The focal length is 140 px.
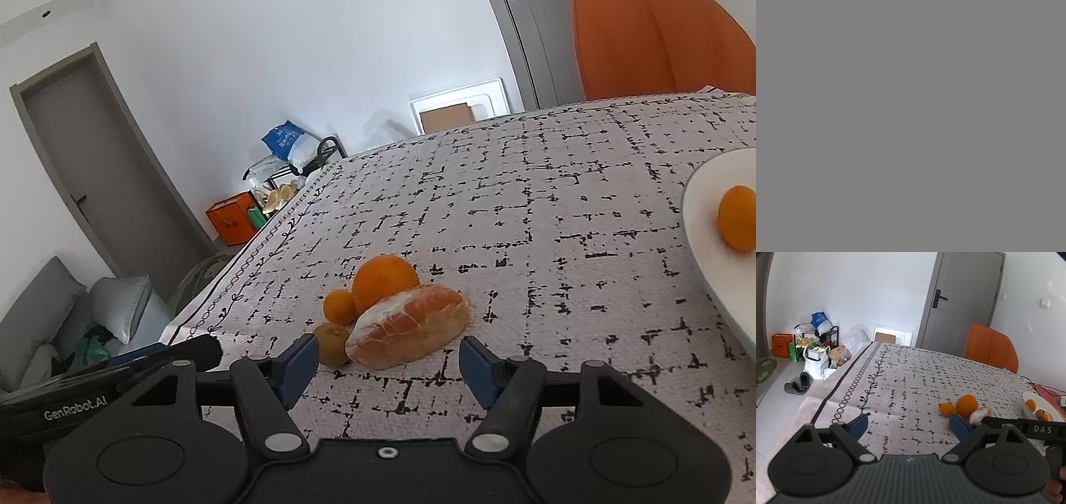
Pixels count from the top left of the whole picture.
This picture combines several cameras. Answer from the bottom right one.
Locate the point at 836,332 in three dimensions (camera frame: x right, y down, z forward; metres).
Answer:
(-0.916, -0.612, 1.570)

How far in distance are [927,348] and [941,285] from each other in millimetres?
805

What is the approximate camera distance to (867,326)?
159.7cm

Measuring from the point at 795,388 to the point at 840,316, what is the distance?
1005 mm

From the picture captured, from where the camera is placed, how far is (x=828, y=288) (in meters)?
1.30

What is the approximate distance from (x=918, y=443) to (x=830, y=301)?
6.272 feet

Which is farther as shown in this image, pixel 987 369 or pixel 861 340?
pixel 861 340

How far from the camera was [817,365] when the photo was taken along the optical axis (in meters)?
1.31

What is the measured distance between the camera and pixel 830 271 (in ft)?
3.88

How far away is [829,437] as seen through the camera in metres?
0.08

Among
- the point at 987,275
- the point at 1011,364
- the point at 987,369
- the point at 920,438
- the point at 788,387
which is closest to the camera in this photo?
the point at 920,438

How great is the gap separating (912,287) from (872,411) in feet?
5.26

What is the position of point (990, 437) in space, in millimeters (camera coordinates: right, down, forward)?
(53, 37, 79)

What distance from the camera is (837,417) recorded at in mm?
185

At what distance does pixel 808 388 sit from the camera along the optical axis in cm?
124.0

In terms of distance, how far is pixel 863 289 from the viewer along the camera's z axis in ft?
4.49

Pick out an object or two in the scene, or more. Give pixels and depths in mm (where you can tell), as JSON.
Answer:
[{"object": "plate", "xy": [1038, 399]}, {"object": "orange chair", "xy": [991, 348], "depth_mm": 808}, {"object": "black cable", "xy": [1034, 388]}]

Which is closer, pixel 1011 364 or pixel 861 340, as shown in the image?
pixel 1011 364
